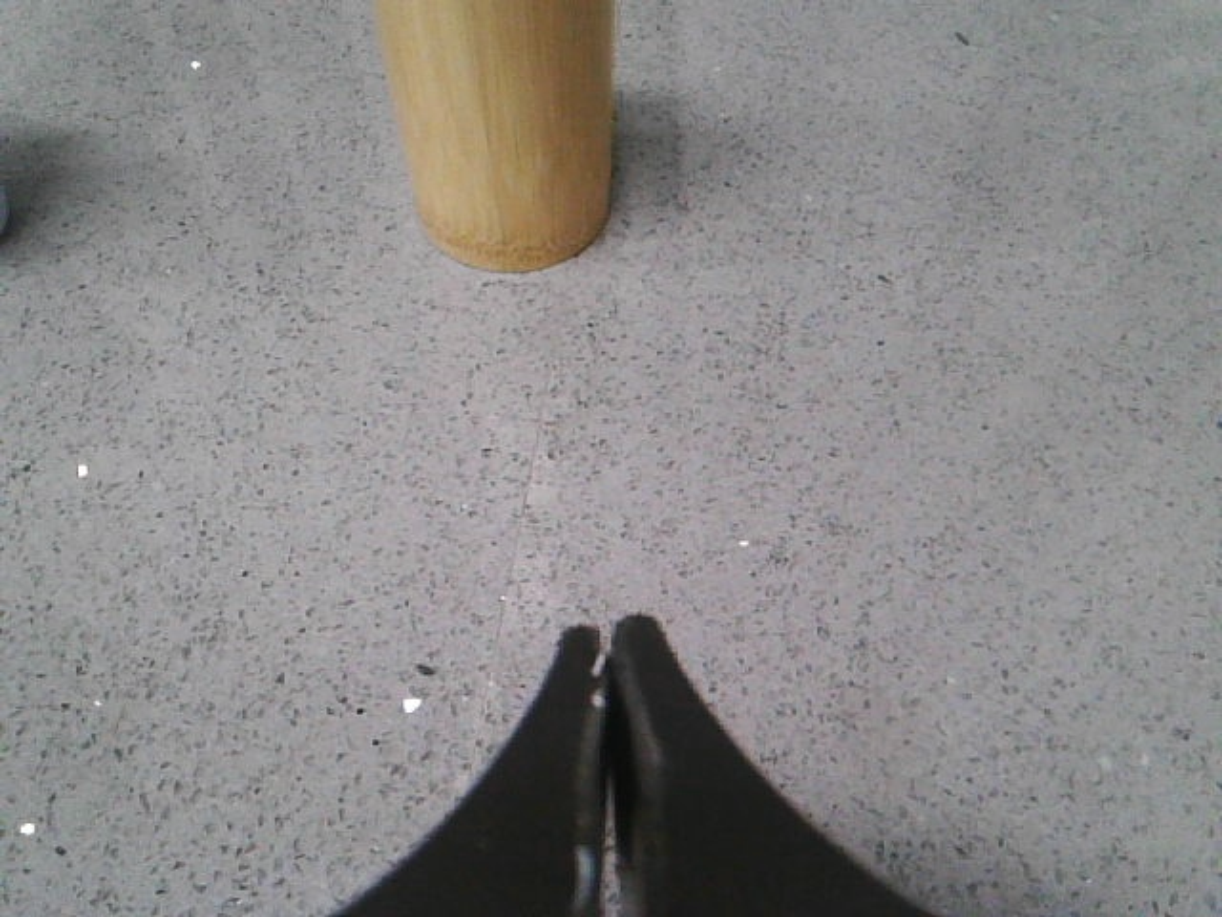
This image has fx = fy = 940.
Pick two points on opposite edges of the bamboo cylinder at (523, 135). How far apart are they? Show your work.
True size ~ 7.7 cm
Endpoints: (403, 135), (611, 135)
Apparent size = 611 - 403 = 208 px
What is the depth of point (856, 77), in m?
0.445
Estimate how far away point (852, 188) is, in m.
0.400
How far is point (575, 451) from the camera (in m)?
0.319
